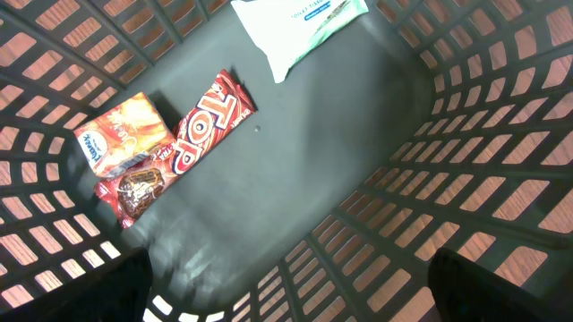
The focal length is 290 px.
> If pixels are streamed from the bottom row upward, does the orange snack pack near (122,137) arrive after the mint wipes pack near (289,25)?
no
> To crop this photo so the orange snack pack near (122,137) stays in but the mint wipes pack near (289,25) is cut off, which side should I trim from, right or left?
right
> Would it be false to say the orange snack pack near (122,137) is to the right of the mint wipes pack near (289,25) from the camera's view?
yes
